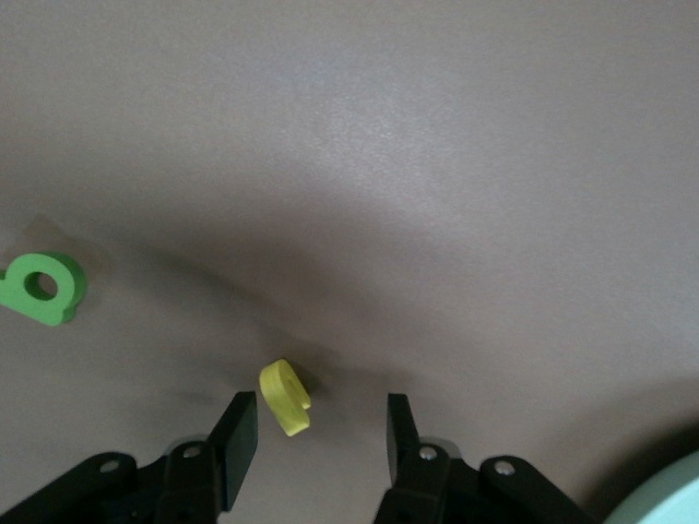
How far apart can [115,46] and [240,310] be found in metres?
0.105

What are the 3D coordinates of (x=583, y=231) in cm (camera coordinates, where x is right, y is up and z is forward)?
(9.3, 1.3, 16.9)

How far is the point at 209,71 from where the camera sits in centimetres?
15.0

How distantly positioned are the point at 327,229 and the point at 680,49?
5.93 inches

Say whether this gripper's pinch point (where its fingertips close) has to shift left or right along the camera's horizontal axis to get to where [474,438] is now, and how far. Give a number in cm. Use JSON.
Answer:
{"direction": "right", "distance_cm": 6.4}

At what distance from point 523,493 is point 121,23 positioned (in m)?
0.189

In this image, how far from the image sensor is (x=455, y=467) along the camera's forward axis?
115 millimetres

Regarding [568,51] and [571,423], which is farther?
[571,423]

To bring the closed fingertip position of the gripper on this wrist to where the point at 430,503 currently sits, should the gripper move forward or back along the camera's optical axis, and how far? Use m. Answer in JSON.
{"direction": "back", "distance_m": 0.076}

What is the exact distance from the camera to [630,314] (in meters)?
0.176

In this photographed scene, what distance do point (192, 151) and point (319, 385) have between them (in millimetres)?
104

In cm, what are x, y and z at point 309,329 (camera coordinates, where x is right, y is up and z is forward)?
(-1.7, -2.6, 16.9)

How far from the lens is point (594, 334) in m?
0.177

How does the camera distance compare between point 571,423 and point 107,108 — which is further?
point 571,423

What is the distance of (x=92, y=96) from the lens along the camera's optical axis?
14.9 cm

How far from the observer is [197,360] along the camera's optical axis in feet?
0.552

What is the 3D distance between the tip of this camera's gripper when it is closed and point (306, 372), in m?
0.019

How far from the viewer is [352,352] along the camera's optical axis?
172 mm

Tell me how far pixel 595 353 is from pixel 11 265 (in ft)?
0.760

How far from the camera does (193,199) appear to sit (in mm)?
158

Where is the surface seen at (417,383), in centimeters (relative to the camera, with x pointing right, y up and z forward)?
(2.7, -5.0, 17.6)

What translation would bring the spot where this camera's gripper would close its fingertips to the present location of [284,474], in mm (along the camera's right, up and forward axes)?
(-18, -30, 15)

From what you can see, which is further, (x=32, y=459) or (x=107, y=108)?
(x=32, y=459)

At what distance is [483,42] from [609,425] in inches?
6.64

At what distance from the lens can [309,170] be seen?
15.8 centimetres
